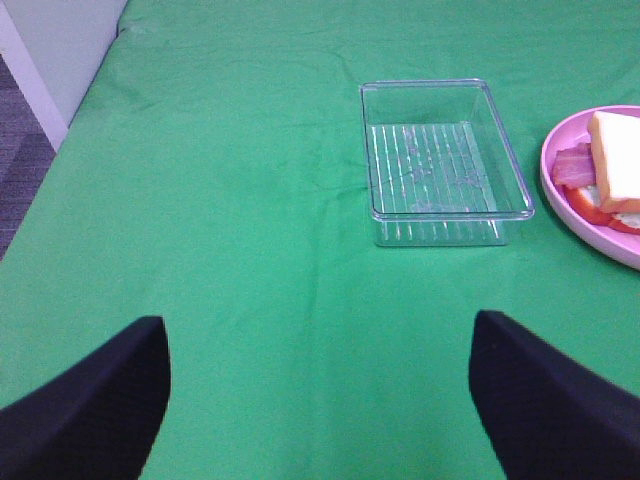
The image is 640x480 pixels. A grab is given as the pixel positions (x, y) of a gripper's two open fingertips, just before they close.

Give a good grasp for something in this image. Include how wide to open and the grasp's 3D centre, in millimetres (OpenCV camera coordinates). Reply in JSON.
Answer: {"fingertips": [[466, 147], [516, 142]], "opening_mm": 52, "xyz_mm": [175, -74, 502]}

